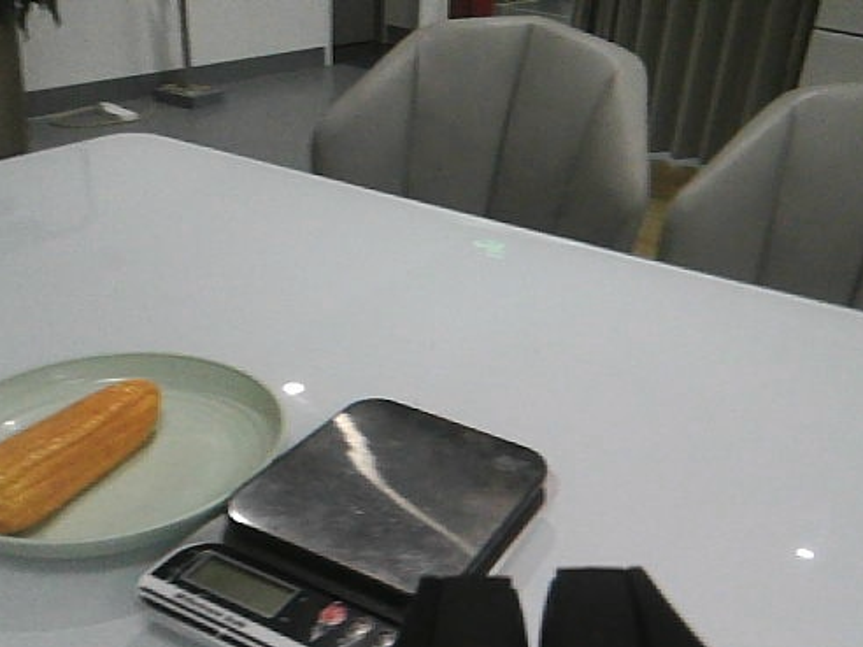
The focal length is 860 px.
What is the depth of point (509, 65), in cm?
122.6
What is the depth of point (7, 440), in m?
0.460
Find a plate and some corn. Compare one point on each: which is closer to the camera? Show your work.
Plate: pixel (216, 433), depth ≈ 55.2 cm
Corn: pixel (30, 474), depth ≈ 44.8 cm
Compare the depths: 44.8 < 55.2
Answer: corn
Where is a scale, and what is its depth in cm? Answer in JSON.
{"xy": [299, 579], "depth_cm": 42.4}
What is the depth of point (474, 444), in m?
0.513
